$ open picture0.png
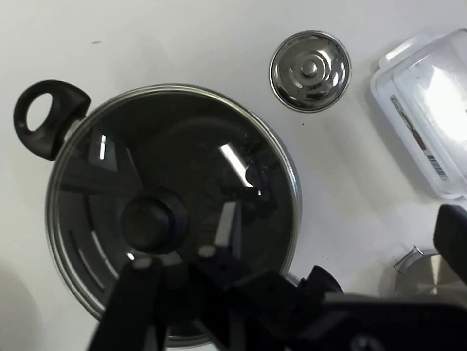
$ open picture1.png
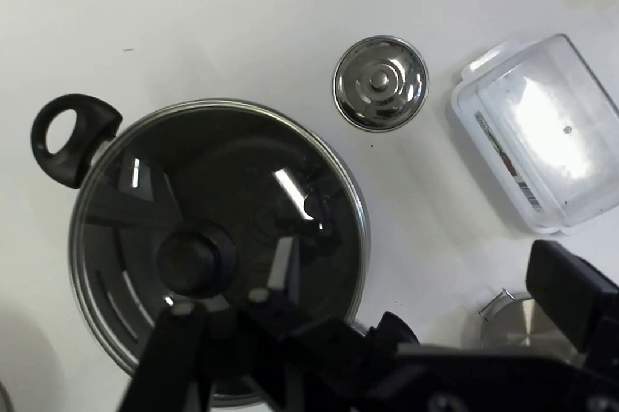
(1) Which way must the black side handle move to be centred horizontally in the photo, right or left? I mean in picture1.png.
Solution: right
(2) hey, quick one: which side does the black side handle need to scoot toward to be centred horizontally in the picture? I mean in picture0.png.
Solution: right
